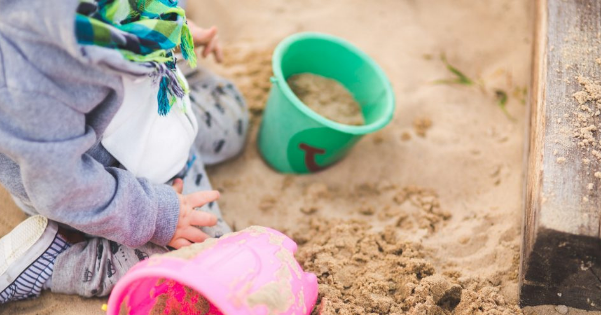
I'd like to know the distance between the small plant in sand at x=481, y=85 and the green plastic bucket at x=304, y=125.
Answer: Around 32.1 cm.
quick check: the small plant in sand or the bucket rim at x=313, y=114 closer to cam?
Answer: The bucket rim.
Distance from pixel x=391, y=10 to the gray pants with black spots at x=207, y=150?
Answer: Around 40.7 cm.
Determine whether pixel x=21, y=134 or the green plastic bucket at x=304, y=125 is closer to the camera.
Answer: Pixel x=21, y=134.
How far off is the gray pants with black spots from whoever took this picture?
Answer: Around 103.6 cm.
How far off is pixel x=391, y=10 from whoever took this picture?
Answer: Around 125.4 cm.
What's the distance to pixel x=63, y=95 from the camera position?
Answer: Around 74.4 cm.
